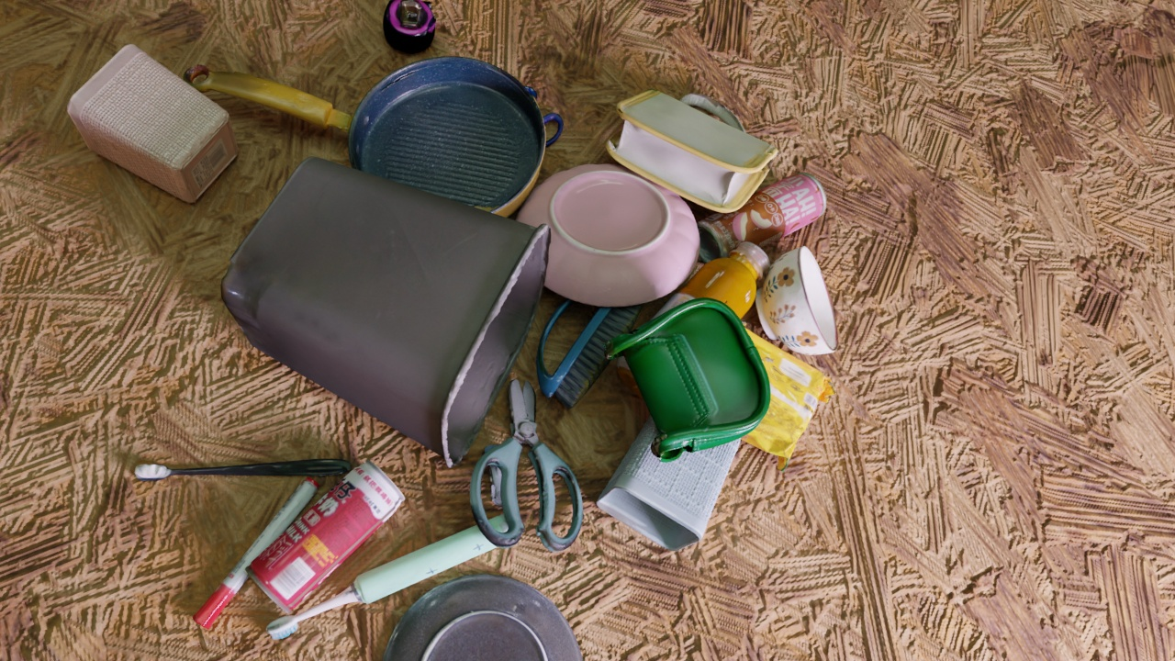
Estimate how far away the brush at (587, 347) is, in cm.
83.1
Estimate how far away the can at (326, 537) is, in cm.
72.4
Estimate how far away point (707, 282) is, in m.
0.807
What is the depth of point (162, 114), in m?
0.755
